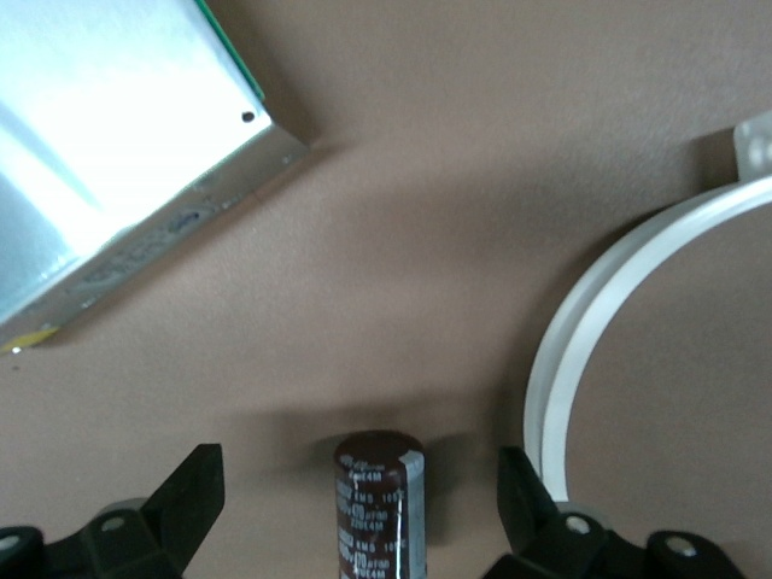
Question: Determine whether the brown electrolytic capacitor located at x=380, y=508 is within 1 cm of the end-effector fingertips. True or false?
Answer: false

